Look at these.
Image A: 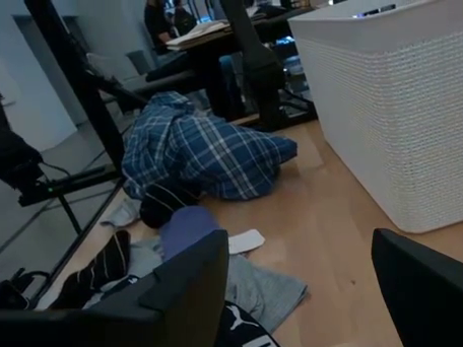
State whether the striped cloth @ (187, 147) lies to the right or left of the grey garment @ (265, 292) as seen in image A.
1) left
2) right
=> 1
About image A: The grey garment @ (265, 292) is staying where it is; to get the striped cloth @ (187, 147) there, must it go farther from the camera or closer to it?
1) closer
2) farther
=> 1
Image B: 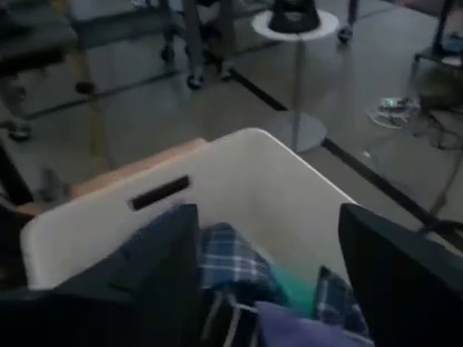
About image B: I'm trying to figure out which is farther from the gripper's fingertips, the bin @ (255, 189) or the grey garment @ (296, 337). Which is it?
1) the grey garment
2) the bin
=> 2
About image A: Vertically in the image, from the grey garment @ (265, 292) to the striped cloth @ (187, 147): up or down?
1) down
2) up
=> 2
